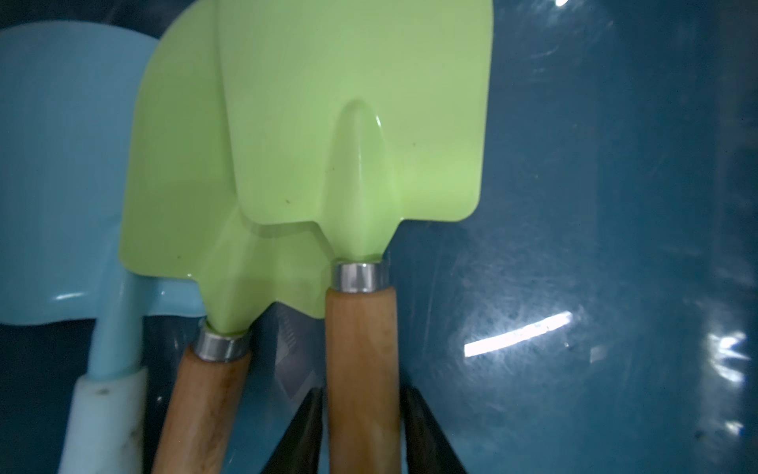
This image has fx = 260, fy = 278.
- in my own camera frame should I move up or down so I'm pointing straight at the handle near (361, 369)
- Shift up, then it points at the handle near (361, 369).
- Which way, and how far, should the hand shift sideways to be centered on the handle near (361, 369)?
- I'd say 0.002 m left.
